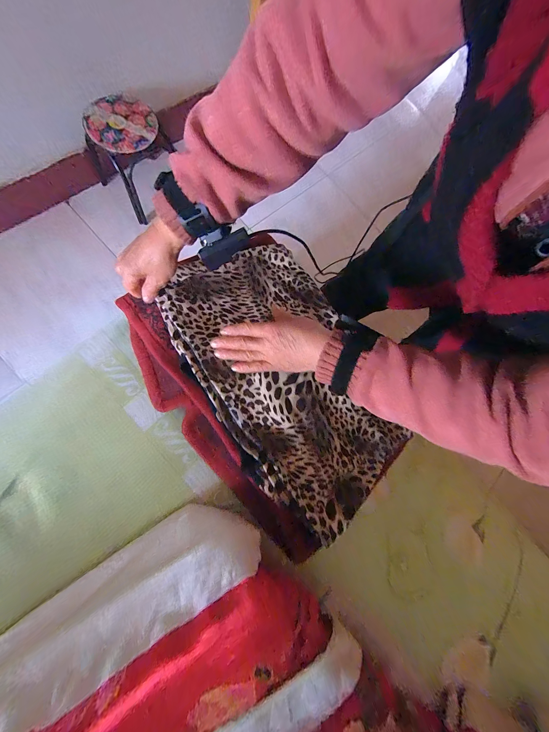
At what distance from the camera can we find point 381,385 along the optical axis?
27.3cm

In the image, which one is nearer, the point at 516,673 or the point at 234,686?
the point at 234,686

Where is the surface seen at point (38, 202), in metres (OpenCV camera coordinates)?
(-0.842, -0.583, 0.931)

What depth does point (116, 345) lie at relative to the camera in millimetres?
455

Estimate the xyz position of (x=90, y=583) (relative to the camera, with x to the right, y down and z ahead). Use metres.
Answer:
(-0.248, 0.292, 0.351)

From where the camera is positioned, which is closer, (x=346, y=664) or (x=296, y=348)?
(x=296, y=348)

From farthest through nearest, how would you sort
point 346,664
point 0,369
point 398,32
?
point 0,369 → point 346,664 → point 398,32

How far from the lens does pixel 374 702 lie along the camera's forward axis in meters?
0.360

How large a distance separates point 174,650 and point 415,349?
0.410 meters

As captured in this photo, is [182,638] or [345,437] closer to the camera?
[182,638]

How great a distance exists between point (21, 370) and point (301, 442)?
92.8cm

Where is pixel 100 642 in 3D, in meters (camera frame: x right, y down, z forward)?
(-0.199, 0.316, 0.298)

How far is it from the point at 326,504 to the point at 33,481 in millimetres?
430

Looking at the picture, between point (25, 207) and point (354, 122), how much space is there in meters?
1.210

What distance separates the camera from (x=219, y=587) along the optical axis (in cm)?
29.5

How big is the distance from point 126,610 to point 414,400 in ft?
1.352

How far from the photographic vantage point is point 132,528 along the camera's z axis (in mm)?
388

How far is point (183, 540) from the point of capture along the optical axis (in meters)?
0.350

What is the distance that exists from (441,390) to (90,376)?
50.1cm

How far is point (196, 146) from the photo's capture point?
0.802ft

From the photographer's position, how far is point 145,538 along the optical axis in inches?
14.80

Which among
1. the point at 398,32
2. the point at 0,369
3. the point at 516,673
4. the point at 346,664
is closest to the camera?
the point at 398,32

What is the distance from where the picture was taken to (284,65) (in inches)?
8.05
